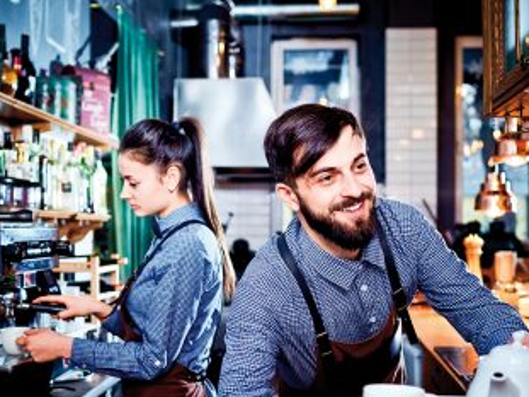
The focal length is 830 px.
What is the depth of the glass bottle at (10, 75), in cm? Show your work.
Edge pixels: (9, 59), (9, 95)
Actual size: about 15.0 cm
Size in pixels = 95 - 59 = 36 px
Distance from the camera = focal length * actual size / size in pixels = 830 * 15.0 / 36 = 345.8 cm
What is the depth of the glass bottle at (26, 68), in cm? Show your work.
Edge pixels: (28, 34), (24, 101)
Actual size: about 30.3 cm
Size in pixels = sqrt((28 - 24)^2 + (101 - 34)^2) = 67 px
Distance from the camera = focal length * actual size / size in pixels = 830 * 30.3 / 67 = 375.4 cm
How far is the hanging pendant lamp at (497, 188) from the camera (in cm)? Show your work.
Edge pixels: (495, 166), (494, 217)
Actual size: about 32.7 cm
Size in pixels = sqrt((495 - 494)^2 + (217 - 166)^2) = 51 px
Distance from the camera = focal length * actual size / size in pixels = 830 * 32.7 / 51 = 532.2 cm
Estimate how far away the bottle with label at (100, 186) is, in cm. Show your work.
Edge pixels: (99, 158), (100, 215)
Actual size: about 32.1 cm
Size in pixels = sqrt((100 - 99)^2 + (215 - 158)^2) = 57 px
Distance from the camera = focal length * actual size / size in pixels = 830 * 32.1 / 57 = 467.4 cm
